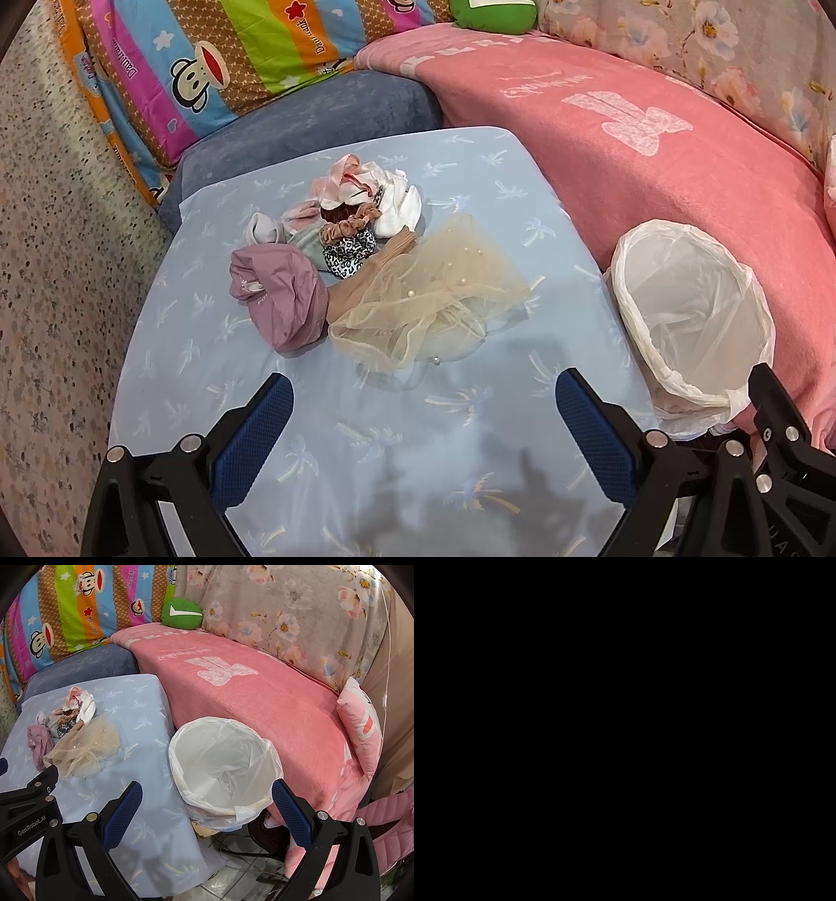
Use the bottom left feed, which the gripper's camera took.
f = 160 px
Depth of the sofa near (259, 689) from the viewer? Report lengths in millimetres. Tell me briefly.
Depth: 523 millimeters.
What is the Euclidean distance between the sofa near (259, 689) and the white-lined trash bin near (223, 761)? Report lengths in millimetres. Tell me briefly.
Around 279 millimeters, point to point.
Let me know the depth of the white-lined trash bin near (223, 761). Report lengths in millimetres. Tell me briefly.
It's roughly 507 millimeters from the lens.
I'm wondering how far the point at (228, 769) is from the point at (182, 822). Report lengths in millimetres. Tell me briefly.
Estimated: 292 millimeters.
Camera distance of the point at (182, 822)? Report lengths in millimetres. Tell me briefly.
Close to 246 millimeters.
What depth does the camera see the point at (228, 769) at? Report lengths in millimetres. Tell me briefly.
The point at (228, 769) sits about 513 millimeters away.
what is distance of the point at (116, 825) to the camera
Report lengths in millimetres. Tell me briefly.
It's about 69 millimeters away.
hey which is further back, the point at (213, 665) or the point at (118, 619)
Tell me briefly.
the point at (118, 619)
